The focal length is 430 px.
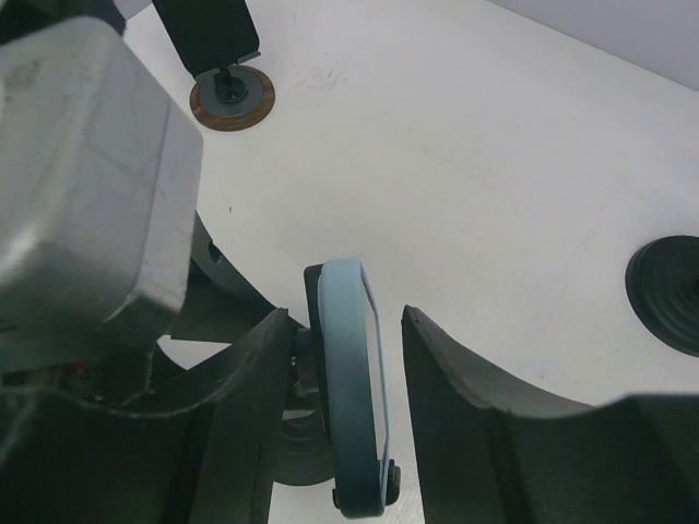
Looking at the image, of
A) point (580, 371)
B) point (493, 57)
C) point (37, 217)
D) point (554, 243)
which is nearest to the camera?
point (37, 217)

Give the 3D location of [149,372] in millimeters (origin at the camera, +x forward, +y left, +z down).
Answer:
(101, 48, 25)

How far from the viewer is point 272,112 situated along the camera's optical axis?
1.529 feet

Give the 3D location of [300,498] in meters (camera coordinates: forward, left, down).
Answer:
(0.313, 0.037, 0.171)

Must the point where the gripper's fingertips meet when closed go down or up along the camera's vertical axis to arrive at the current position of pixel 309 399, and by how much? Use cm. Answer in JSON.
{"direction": "down", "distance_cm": 4.1}

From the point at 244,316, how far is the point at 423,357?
96 millimetres

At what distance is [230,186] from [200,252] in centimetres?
29.6

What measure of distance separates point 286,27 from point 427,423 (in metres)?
0.548

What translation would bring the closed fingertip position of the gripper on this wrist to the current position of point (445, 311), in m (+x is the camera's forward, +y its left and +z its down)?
(0.224, -0.084, 0.021)

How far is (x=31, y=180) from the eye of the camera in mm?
50

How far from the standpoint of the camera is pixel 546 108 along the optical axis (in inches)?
18.61

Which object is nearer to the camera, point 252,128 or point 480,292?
point 480,292

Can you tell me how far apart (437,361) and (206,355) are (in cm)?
30.2

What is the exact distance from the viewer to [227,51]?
1.303ft

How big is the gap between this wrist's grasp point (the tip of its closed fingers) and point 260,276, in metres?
0.250

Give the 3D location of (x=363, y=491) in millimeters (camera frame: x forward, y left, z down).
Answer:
(115, -3, 61)

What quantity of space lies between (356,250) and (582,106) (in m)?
0.314

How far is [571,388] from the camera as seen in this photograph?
0.347 metres

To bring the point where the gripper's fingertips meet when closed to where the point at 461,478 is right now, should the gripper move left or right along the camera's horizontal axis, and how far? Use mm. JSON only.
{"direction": "right", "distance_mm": 20}

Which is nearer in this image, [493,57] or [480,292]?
[480,292]

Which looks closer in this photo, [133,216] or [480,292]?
[133,216]

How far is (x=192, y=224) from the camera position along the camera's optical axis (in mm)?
79

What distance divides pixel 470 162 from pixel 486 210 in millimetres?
59

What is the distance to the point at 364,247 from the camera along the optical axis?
0.399m

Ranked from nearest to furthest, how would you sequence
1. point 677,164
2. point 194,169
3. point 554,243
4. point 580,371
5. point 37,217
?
point 37,217 < point 194,169 < point 580,371 < point 554,243 < point 677,164

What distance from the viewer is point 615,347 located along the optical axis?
361 millimetres

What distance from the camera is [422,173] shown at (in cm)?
43.5
